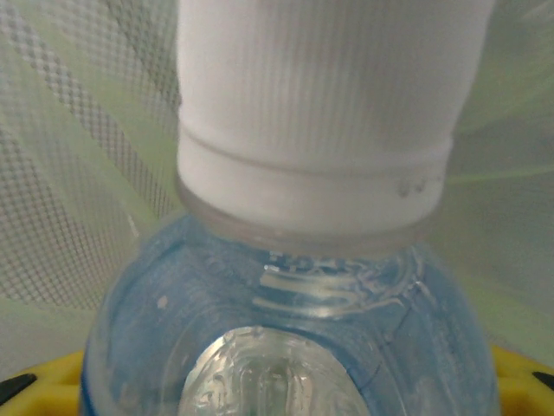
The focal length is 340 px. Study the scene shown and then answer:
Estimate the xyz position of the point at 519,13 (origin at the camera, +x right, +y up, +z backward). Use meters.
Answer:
(0.079, 0.063, -0.109)

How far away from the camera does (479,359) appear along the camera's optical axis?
70 mm

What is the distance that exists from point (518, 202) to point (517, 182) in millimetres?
10

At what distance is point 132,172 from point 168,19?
0.225 ft

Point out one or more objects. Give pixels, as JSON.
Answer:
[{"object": "blue-tinted plastic bottle", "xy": [286, 321]}]

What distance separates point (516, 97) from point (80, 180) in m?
0.17

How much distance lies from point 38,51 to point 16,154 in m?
0.03

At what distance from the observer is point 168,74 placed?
0.13m

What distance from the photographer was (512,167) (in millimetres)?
145

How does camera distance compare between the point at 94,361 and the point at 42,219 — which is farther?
the point at 42,219

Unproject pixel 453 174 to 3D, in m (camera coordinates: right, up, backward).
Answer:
(0.090, 0.017, -0.172)

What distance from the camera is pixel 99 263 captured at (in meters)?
0.16

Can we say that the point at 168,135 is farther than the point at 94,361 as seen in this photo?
Yes

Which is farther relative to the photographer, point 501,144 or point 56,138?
point 501,144

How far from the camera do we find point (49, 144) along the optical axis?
11.6 centimetres

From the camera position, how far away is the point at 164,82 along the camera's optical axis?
13.6 centimetres

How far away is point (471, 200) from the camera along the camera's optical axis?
0.564 feet

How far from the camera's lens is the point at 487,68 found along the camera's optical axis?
127mm
